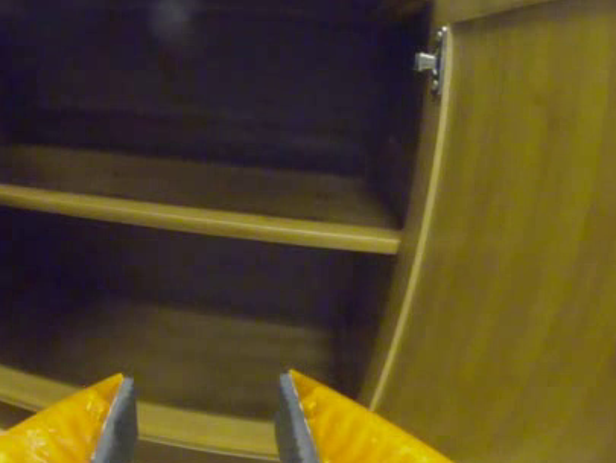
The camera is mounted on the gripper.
Operator: Check whether the camera can see a shelf.
Robot: yes
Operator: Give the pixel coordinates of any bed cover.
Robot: not visible
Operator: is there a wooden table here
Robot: no
Operator: Which is at less depth: the spot at pixel (52, 325) or the spot at pixel (546, 203)?
Robot: spot at pixel (546, 203)
